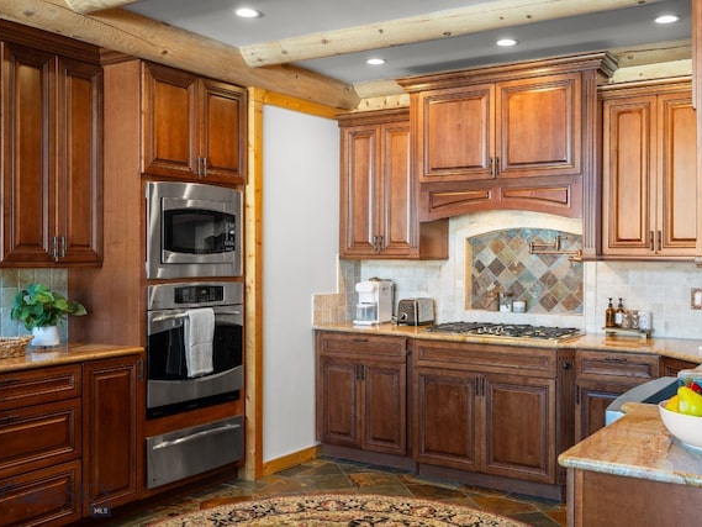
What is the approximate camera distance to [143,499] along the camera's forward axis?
4.31 meters

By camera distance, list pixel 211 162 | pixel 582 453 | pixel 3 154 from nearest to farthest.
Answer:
1. pixel 582 453
2. pixel 3 154
3. pixel 211 162

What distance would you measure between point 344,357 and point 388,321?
0.54 metres

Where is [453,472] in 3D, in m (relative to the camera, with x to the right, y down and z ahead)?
(0.67, 1.37, 4.95)

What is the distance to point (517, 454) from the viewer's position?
4.66 meters

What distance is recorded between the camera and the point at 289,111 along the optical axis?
5330 millimetres

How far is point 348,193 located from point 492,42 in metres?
1.63

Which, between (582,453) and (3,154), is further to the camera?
(3,154)

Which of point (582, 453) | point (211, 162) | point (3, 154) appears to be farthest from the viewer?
point (211, 162)

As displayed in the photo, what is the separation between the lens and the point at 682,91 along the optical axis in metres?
4.38

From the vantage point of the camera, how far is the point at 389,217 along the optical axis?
18.1 feet

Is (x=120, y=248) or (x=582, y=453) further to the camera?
(x=120, y=248)

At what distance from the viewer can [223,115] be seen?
15.8ft

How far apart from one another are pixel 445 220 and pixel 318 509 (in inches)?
92.0

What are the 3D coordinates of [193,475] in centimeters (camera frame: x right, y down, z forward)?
(-95, 128, 457)

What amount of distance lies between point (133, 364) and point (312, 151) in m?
2.12

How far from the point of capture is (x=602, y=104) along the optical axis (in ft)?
15.1

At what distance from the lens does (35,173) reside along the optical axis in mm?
4040

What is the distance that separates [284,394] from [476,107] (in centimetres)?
235

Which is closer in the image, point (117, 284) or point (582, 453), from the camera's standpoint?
point (582, 453)

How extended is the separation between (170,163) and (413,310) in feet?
6.80

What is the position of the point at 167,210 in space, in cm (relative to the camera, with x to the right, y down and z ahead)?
(-106, -31, 440)

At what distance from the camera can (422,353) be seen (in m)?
5.05
